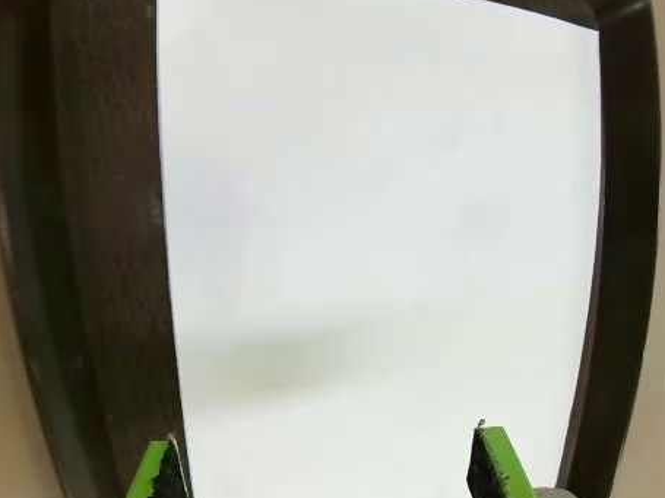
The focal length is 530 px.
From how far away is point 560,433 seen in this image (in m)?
0.278

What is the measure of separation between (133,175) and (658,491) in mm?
473

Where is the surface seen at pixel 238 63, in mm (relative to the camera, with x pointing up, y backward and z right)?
(65, -175, -32)

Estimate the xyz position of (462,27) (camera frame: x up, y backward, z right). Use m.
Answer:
(0.094, -0.206, 0.056)

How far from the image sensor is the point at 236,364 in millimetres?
194

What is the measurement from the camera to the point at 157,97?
0.549ft

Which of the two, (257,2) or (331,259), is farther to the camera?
(331,259)

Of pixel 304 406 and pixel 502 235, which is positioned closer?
pixel 304 406

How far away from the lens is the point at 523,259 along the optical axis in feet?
0.788

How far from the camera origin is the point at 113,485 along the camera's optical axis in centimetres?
18.3

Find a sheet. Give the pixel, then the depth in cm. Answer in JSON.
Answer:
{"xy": [374, 247], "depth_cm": 20.8}

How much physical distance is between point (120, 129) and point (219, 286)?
66 millimetres

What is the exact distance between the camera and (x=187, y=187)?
0.176 metres

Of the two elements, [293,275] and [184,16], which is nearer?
[184,16]

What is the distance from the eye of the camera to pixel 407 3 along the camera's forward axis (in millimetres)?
194

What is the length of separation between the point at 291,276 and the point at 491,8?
14.6 centimetres

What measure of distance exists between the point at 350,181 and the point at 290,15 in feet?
0.217

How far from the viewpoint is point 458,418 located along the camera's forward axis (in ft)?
0.799
